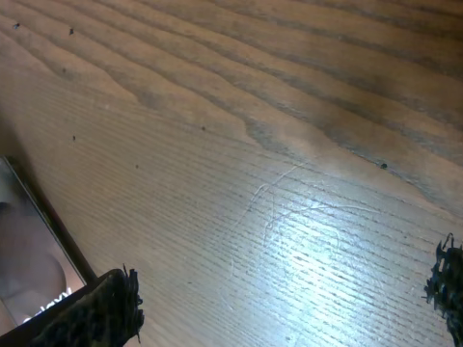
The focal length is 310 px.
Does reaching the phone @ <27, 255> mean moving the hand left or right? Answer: left
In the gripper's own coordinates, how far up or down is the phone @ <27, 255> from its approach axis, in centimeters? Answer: down by 10.7 cm
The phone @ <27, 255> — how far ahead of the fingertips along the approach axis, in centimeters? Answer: 14.1 cm
